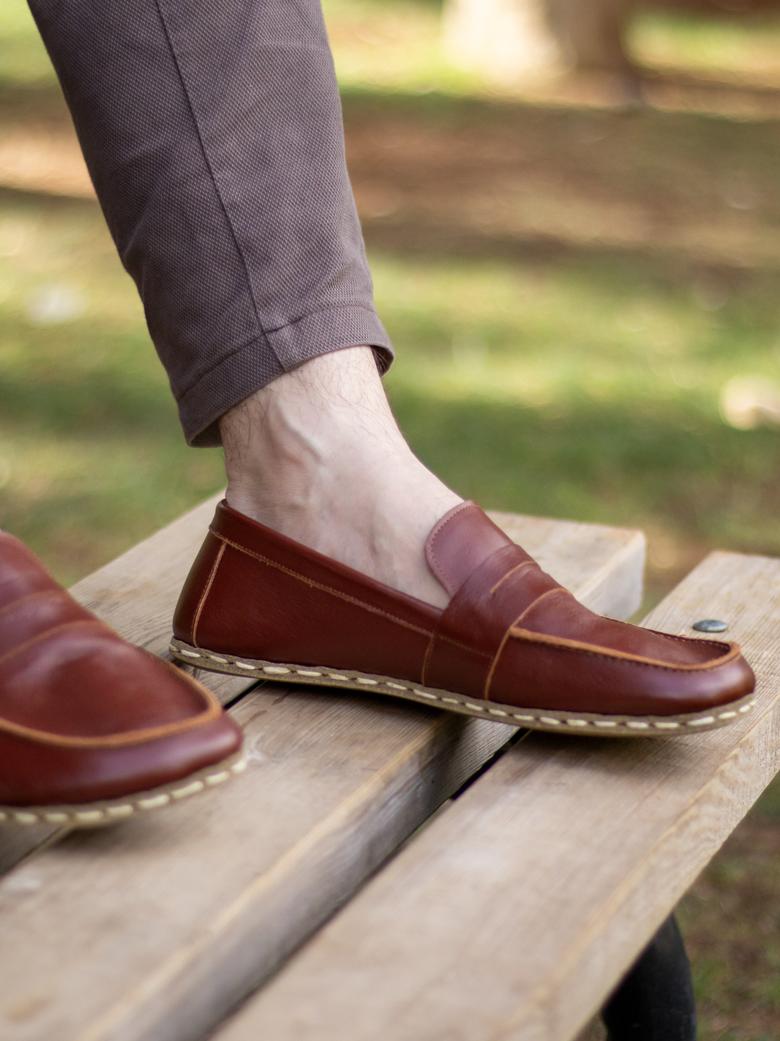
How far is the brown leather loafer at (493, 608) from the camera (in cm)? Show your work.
Opposite edges: (188, 575), (754, 674)
Physical size ~ 28.0 cm
Size in pixels = sqrt((754 - 188)**2 + (674 - 575)**2) = 575 px
Focal length ~ 3280 px
Distance = focal length * physical size / size in pixels = 3280 * 28.0 / 575 = 159.7 cm
